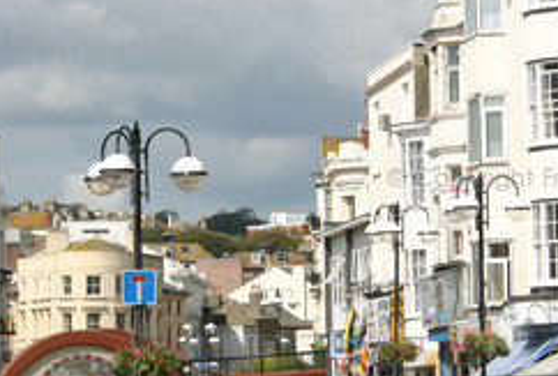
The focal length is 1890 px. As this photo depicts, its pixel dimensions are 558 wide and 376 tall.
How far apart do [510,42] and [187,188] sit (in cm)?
2488

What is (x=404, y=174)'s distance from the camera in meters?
70.2

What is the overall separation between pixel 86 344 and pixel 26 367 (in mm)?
1739

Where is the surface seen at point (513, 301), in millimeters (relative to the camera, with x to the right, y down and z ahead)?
(5996, 2896, 48638)

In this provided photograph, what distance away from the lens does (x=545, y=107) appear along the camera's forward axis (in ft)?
150

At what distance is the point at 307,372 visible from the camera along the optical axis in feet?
209

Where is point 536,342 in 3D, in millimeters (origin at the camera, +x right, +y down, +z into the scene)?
(6192, 3722, 45739)

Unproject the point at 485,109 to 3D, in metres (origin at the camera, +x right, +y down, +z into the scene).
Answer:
(5.42, -2.06, 49.79)

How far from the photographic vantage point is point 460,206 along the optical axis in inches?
1413

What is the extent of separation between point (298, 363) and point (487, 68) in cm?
2057

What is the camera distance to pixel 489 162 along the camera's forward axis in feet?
162

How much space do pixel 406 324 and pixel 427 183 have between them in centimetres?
537

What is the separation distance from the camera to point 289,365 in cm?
6638

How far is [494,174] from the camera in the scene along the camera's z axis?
49.6m

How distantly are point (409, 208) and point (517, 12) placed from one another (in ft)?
54.6

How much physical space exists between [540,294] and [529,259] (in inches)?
102

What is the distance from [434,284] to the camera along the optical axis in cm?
5886

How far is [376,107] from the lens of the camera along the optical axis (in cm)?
8001
